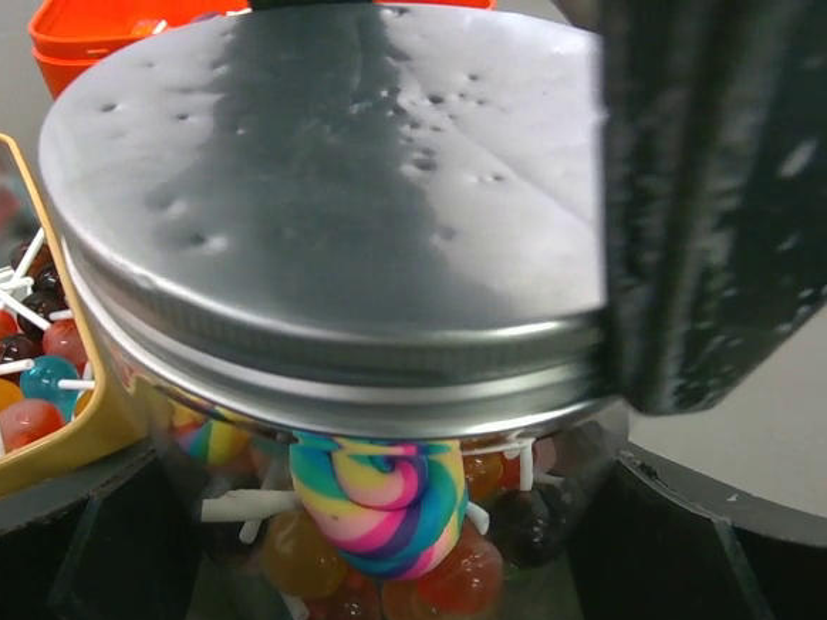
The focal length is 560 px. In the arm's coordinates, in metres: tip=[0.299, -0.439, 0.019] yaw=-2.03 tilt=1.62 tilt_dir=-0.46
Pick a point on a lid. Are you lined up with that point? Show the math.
Lid: at (326, 206)
Where the gripper would land, going straight down: (383, 413)
Error right in the image ≈ -0.003 m
Error up in the image ≈ -0.041 m, after correcting for the viewing angle (in raw pixels, the point is above the landing spot)
Image right, in the arm's axes = (cos(yaw), sin(yaw)) = (cos(-2.03), sin(-2.03)) = (-0.443, -0.896)
Image up, in the arm's axes = (-sin(yaw), cos(yaw)) = (0.896, -0.443)
Move = error right * image right + error up * image up = -0.003 * (-0.443, -0.896) + (-0.041) * (0.896, -0.443) = (-0.035, 0.021) m
Goal = tip + move = (0.299, -0.439) + (-0.035, 0.021) = (0.264, -0.418) m
Distance to move = sqrt((-0.035)^2 + 0.021^2) = 0.041 m
Lined up (within 0.02 m)? 0.041 >= 0.02, so no
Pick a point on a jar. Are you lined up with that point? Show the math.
Jar: at (338, 280)
Where the gripper would land, going straight down: (383, 413)
Error right in the image ≈ -0.002 m
Error up in the image ≈ -0.051 m, after correcting for the viewing angle (in raw pixels, the point is above the landing spot)
Image right, in the arm's axes = (cos(yaw), sin(yaw)) = (cos(-2.03), sin(-2.03)) = (-0.443, -0.896)
Image up, in the arm's axes = (-sin(yaw), cos(yaw)) = (0.896, -0.443)
Move = error right * image right + error up * image up = -0.002 * (-0.443, -0.896) + (-0.051) * (0.896, -0.443) = (-0.045, 0.024) m
Goal = tip + move = (0.299, -0.439) + (-0.045, 0.024) = (0.254, -0.415) m
Distance to move = sqrt((-0.045)^2 + 0.024^2) = 0.051 m
Lined up (within 0.02 m)? 0.051 >= 0.02, so no
